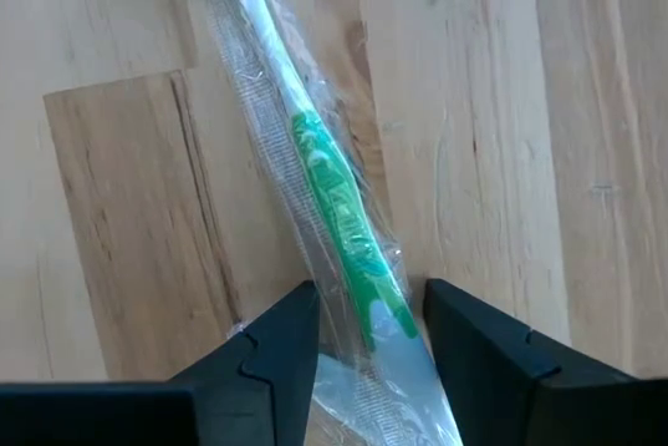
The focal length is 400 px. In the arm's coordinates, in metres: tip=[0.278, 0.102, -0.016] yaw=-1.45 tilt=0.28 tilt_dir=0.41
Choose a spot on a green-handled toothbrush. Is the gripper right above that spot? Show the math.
Green-handled toothbrush: at (340, 232)
Where the gripper would land: (380, 292)
Offset right in the image ≈ -0.009 m
Offset up in the image ≈ 0.017 m
Image right, in the arm's axes = (cos(yaw), sin(yaw)) = (cos(-1.45), sin(-1.45)) = (0.121, -0.993)
Image up, in the arm's axes = (-sin(yaw), cos(yaw)) = (0.993, 0.121)
Move = offset right × image right + offset up × image up = -0.009 × (0.121, -0.993) + 0.017 × (0.993, 0.121) = (0.016, 0.011) m
Goal = tip + move = (0.278, 0.102) + (0.016, 0.011) = (0.294, 0.113) m
Distance to move = √(0.016² + 0.011²) = 0.019 m
Lined up (within 0.02 m)? 0.019 < 0.02, so yes
